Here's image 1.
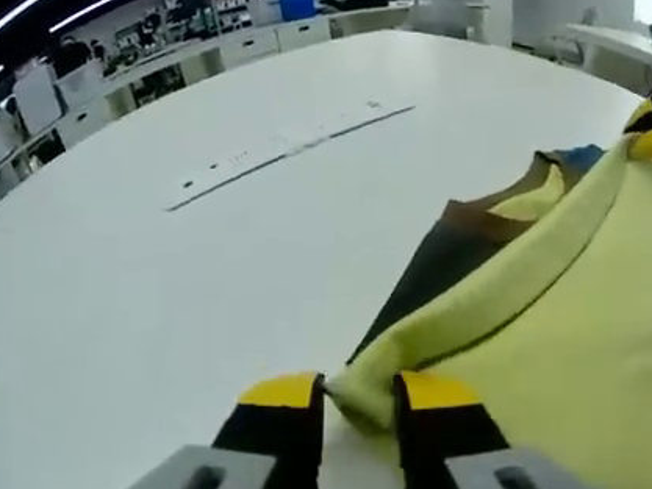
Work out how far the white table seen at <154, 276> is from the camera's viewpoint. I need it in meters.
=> 0.217
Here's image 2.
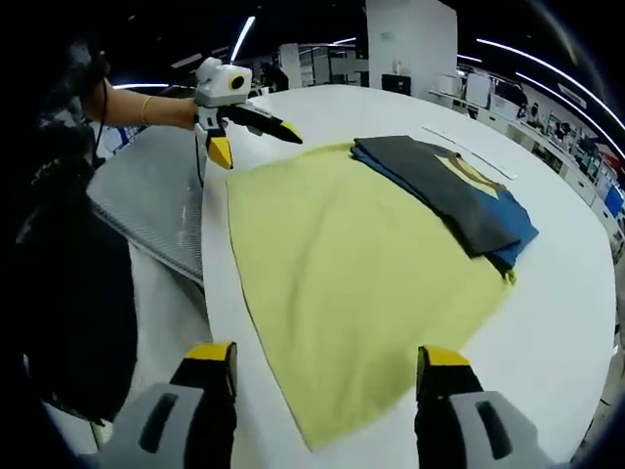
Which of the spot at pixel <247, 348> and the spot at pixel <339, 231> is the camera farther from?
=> spot at pixel <339, 231>
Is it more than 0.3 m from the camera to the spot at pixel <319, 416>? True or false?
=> False
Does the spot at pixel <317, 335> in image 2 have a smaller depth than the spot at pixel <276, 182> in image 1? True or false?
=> True
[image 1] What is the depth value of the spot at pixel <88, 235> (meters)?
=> 0.285
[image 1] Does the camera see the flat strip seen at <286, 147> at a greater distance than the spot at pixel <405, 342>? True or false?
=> True
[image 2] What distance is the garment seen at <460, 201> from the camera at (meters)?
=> 0.229
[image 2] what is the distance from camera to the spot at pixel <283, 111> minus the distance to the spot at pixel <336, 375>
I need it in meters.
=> 0.515
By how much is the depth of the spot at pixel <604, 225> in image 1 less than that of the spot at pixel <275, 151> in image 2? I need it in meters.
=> 0.202
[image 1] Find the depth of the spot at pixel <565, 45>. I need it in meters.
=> 1.819
